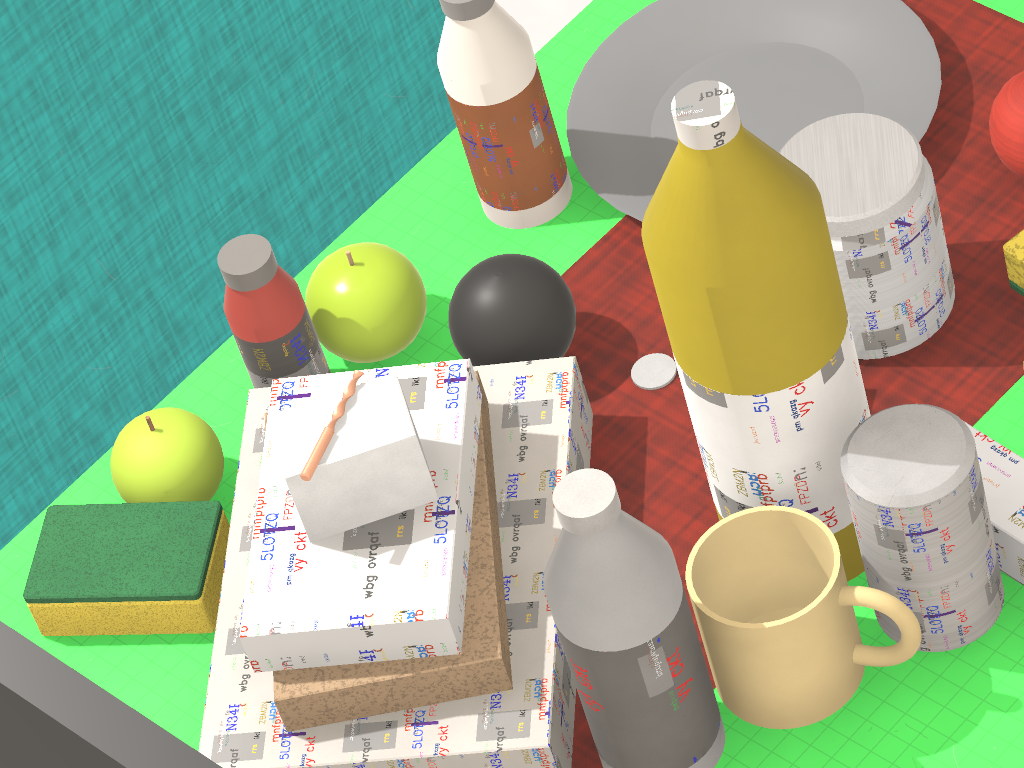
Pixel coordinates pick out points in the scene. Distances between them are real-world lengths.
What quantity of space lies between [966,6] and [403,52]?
1.831 ft

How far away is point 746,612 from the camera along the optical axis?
1995mm

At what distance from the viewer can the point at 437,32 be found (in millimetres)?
2736

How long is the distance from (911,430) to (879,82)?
15.09 inches

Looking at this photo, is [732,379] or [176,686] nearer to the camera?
[732,379]

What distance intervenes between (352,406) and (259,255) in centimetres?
17.6

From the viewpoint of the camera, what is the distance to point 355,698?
76.47 inches

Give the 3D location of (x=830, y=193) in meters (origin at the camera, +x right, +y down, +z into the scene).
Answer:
(0.166, -0.099, 2.040)

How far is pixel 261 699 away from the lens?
1977 mm

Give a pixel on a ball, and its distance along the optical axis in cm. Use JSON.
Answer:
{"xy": [511, 311], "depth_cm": 210.2}

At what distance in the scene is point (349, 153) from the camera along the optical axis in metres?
2.718

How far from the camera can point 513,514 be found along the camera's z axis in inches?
79.65

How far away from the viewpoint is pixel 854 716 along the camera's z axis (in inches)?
76.84

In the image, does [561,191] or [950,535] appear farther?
[561,191]

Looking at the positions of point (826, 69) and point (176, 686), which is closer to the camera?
point (176, 686)

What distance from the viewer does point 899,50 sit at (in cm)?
224.1

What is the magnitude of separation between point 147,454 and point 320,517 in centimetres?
18.3

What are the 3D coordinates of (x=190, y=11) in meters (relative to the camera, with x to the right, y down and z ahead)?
(-0.208, -0.242, 2.541)
